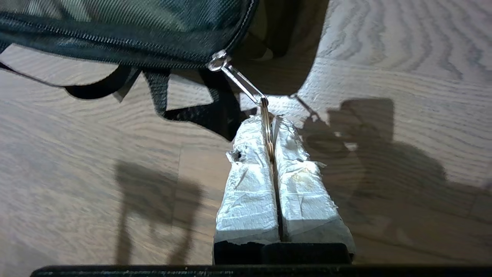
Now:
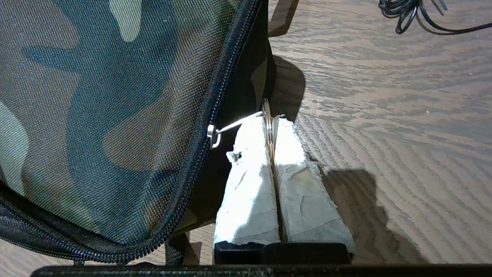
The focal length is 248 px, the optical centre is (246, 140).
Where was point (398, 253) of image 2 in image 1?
[478, 66]
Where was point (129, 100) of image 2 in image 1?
out of view
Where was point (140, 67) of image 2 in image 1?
out of view
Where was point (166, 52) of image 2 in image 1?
out of view
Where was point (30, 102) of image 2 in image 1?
out of view
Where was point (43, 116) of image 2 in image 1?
out of view
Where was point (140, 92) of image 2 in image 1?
out of view
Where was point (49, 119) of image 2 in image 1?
out of view
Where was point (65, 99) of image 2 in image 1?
out of view
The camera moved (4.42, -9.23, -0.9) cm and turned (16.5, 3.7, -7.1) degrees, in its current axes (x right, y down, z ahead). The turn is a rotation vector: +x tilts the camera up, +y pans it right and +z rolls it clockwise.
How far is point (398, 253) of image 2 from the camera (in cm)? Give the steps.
In image 1: (478, 66)
Lens distortion: too large to triangulate
Depth ~ 25.4 cm
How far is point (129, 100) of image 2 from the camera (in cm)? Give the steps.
In image 1: out of view, so can't triangulate
Depth ~ 13.2 cm
